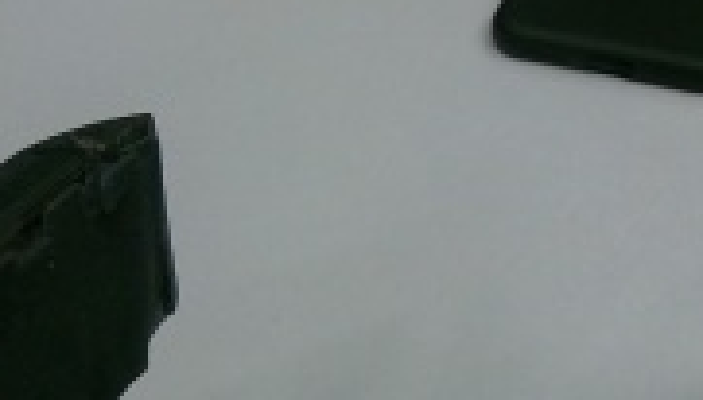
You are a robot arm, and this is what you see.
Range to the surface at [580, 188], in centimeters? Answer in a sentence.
Looking through the camera, the surface at [580, 188] is about 21.7 centimeters away.
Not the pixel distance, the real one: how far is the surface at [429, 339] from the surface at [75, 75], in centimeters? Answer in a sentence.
In the real scene, the surface at [429, 339] and the surface at [75, 75] are separated by 14.9 centimeters, point to point.
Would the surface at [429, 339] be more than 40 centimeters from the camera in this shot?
No.
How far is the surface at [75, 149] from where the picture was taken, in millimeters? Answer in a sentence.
Measured from the camera, the surface at [75, 149] is 84 millimeters away.
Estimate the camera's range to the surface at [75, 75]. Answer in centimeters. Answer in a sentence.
Looking through the camera, the surface at [75, 75] is about 27.7 centimeters away.
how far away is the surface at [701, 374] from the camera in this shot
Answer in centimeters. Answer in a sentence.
The distance between the lens and the surface at [701, 374] is 17.7 centimeters.
